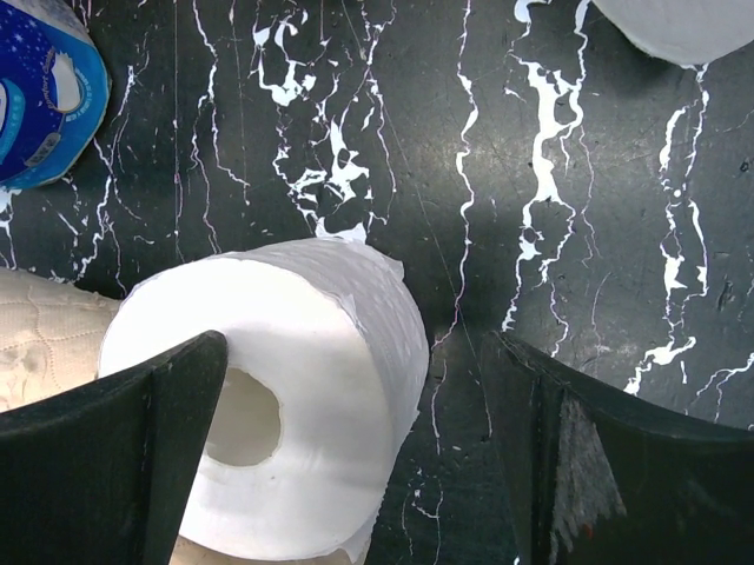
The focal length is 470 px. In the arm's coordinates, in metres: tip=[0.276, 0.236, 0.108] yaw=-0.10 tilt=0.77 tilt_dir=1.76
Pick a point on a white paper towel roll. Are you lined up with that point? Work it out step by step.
White paper towel roll: at (318, 318)
Going straight down, the gripper lands at: (352, 338)
Offset right in the image ≈ -0.008 m
Offset up in the image ≈ 0.008 m
Image right, in the arm's axes = (cos(yaw), sin(yaw)) = (cos(-0.10), sin(-0.10)) = (0.995, -0.100)
Image up, in the arm's axes = (-sin(yaw), cos(yaw)) = (0.100, 0.995)
Move = offset right × image right + offset up × image up = -0.008 × (0.995, -0.100) + 0.008 × (0.100, 0.995) = (-0.007, 0.009) m
Target = tip + move = (0.276, 0.236) + (-0.007, 0.009) = (0.269, 0.245) m
Distance to move = √((-0.007)² + 0.009²) = 0.011 m
Lined up (within 0.02 m)? 0.011 < 0.02, so yes
